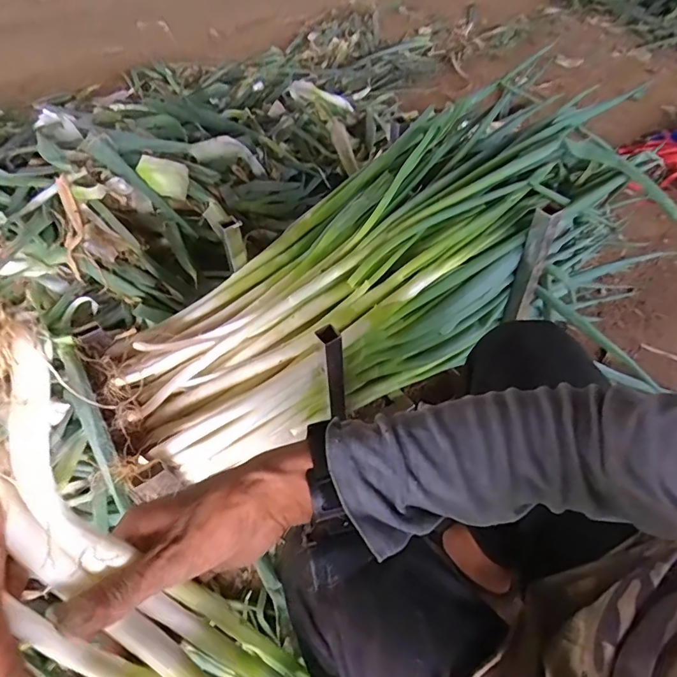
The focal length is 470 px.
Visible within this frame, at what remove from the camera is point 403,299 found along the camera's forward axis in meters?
0.65

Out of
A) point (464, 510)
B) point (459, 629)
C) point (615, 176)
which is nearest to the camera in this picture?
point (464, 510)

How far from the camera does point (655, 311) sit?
1.05m

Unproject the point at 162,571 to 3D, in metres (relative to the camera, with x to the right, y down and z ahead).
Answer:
(-0.106, 0.140, 0.285)

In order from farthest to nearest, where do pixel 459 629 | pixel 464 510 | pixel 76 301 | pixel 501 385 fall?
pixel 76 301 > pixel 501 385 > pixel 459 629 > pixel 464 510

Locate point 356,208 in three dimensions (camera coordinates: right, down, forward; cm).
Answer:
(2.7, -19.0, 69.2)

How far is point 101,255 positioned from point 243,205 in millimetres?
354

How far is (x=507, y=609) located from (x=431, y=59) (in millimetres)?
2069

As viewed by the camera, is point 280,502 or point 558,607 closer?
point 280,502

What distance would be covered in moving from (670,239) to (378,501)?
1.20 meters

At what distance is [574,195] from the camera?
65.5 cm

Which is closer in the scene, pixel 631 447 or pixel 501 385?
pixel 631 447

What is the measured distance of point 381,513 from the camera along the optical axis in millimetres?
334

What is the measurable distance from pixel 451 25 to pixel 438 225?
6.863 feet

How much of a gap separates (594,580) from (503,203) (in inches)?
18.34

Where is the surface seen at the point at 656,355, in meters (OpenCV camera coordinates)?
(0.665, 0.035, 0.991)

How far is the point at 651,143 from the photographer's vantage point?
51.62 inches

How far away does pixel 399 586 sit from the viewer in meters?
0.41

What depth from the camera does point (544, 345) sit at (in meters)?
0.52

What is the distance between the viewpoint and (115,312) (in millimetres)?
993

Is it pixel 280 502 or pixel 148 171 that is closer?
pixel 280 502

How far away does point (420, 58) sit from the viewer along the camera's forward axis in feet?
6.72

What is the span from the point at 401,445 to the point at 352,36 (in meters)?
2.37
